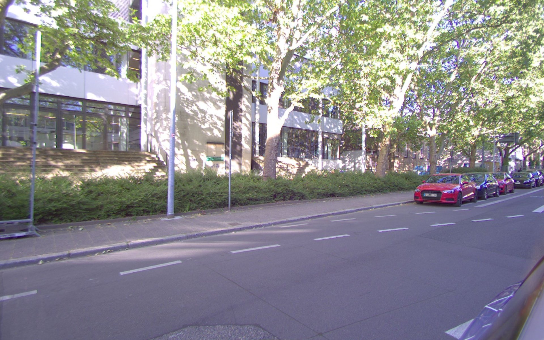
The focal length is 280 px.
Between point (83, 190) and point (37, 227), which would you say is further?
point (83, 190)

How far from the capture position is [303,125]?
30.3m

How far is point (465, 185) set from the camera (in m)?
12.4

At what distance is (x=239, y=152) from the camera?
1927 cm

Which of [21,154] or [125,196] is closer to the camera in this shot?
[125,196]

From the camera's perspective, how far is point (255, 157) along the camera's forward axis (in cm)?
2100

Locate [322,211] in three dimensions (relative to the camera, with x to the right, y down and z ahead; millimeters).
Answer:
(1855, 1488, 9705)

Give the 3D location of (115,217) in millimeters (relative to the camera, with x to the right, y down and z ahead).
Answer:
(-3965, 1274, 7302)

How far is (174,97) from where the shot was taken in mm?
7964

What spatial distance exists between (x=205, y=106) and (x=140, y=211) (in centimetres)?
1098

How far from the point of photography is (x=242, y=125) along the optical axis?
19450 mm

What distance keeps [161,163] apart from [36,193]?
872cm

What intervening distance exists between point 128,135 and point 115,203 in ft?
47.6

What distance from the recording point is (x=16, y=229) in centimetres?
558

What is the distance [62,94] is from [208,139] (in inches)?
354

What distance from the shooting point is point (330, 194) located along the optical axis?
13.1m

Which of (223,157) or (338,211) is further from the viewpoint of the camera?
(223,157)

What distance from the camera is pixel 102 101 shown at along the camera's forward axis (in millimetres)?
18432

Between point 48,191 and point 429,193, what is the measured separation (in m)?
13.7

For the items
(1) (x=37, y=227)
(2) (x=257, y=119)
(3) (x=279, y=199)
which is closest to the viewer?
(1) (x=37, y=227)

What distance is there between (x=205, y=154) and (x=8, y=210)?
1184 cm

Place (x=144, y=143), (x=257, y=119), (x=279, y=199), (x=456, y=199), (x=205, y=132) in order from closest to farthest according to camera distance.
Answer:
(x=279, y=199) → (x=456, y=199) → (x=144, y=143) → (x=205, y=132) → (x=257, y=119)

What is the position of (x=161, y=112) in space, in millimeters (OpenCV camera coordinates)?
(-6295, -3088, 16507)
